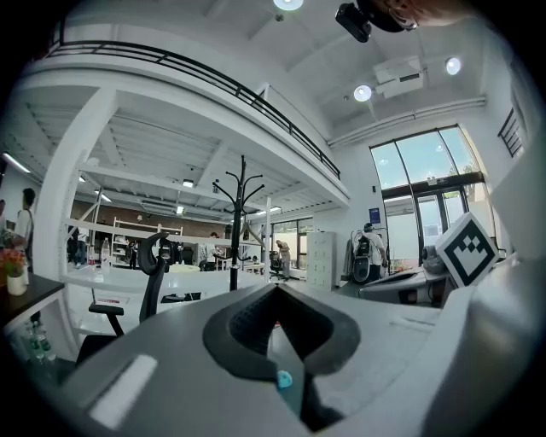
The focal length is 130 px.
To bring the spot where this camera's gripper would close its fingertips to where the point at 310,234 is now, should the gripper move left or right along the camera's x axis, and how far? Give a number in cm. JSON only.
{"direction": "right", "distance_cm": 120.9}

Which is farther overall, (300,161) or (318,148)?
(318,148)

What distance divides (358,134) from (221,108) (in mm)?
4244

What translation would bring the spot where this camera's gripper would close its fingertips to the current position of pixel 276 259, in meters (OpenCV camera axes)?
(0.098, 1.696, 5.199)

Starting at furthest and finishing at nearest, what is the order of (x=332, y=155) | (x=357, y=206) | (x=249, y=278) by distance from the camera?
1. (x=332, y=155)
2. (x=357, y=206)
3. (x=249, y=278)

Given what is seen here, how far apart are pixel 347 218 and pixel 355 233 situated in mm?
517

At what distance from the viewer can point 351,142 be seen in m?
3.809

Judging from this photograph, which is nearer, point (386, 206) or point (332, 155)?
point (386, 206)

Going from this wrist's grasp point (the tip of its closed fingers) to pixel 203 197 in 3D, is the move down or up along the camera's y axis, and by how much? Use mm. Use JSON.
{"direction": "up", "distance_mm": 256}

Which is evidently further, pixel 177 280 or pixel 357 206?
pixel 357 206

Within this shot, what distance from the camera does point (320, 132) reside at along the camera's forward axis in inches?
147.59

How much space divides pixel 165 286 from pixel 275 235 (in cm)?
543.6

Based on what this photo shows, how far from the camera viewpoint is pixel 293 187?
3.093 metres

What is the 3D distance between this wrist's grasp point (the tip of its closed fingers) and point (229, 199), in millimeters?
1222

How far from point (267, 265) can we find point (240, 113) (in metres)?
1.865

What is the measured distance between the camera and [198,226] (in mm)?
4638

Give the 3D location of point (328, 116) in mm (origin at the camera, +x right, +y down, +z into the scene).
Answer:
(1879, -3502, 3567)

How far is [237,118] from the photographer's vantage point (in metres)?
1.282

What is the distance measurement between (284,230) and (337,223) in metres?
2.544

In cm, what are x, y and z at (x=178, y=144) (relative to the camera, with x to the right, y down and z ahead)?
(-152.7, -117.3, 161.5)

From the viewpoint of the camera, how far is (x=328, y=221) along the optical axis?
414.8cm

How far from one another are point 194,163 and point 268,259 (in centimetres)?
221.9

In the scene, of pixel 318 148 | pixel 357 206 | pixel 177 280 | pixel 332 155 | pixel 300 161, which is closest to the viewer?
pixel 177 280

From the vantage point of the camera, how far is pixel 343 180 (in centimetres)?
391.4

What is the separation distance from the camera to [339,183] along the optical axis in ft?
10.036

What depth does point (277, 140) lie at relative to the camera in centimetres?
171.7

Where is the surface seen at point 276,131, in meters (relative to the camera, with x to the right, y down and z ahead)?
(0.034, -1.182, 1.574)
